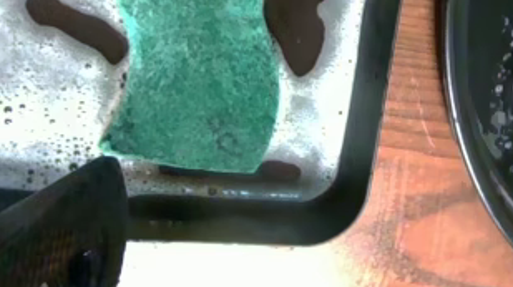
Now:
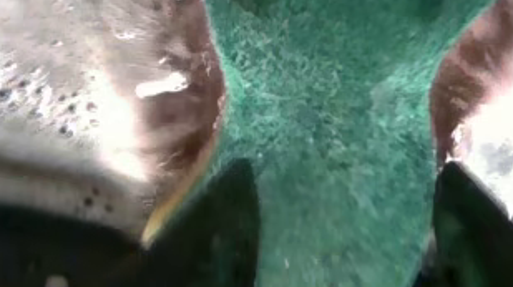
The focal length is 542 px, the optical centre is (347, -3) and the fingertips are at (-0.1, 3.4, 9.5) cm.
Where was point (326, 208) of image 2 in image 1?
[203, 89]
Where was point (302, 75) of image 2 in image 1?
[174, 11]
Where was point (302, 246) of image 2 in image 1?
[194, 117]
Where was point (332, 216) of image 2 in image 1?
[208, 93]
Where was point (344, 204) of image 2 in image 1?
[213, 84]
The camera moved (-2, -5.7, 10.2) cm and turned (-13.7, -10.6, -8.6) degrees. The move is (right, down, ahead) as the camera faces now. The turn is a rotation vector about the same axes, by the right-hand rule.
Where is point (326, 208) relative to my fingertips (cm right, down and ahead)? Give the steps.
Match in image 1: (203, 89)
Lens distortion: small
Corrected for the turn = (203, 89) rotated by (13.7, 10.6, 8.6) degrees = (305, -57)
Disparity in y = -57 - 208 = -265 px
Pixels from centre = -57 - (-3) = -54 px
Depth = (focal length · move down - pixels from centre · move ahead) / disparity = (542 · (-5.7) - (-54) · 10.2) / (-265) = (-3089.4 - (-550.8)) / (-265) = -2538.6 / (-265) = 9.6 cm
Right of the camera = (x - centre x) · depth / focal length = (326 - 347) · 9.6 / 542 = -0.4 cm
Down from the camera = (y - centre y) · depth / focal length = (208 - (-3)) · 9.6 / 542 = 3.7 cm
From the fingertips = (right, down, depth) - fingertips = (-0.4, 3.7, 9.6) - (-0.1, 3.4, 9.5) = (-0.3, 0.3, 0.1) cm
Between the fingers? yes
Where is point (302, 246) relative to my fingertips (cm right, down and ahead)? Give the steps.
Match in image 1: (194, 117)
Lens distortion: small
Corrected for the turn = (194, 117) rotated by (13.7, 10.6, 8.6) degrees = (294, -32)
Disparity in y = -32 - 246 = -278 px
Pixels from centre = -32 - (-3) = -29 px
Depth = (focal length · move down - pixels from centre · move ahead) / disparity = (542 · (-5.7) - (-29) · 10.2) / (-278) = (-3089.4 - (-295.8)) / (-278) = -2793.6 / (-278) = 10.0 cm
Right of the camera = (x - centre x) · depth / focal length = (302 - 347) · 10.0 / 542 = -0.8 cm
Down from the camera = (y - centre y) · depth / focal length = (246 - (-3)) · 10.0 / 542 = 4.6 cm
From the fingertips = (right, down, depth) - fingertips = (-0.8, 4.6, 10.0) - (-0.1, 3.4, 9.5) = (-0.7, 1.2, 0.5) cm
Between the fingers? maybe
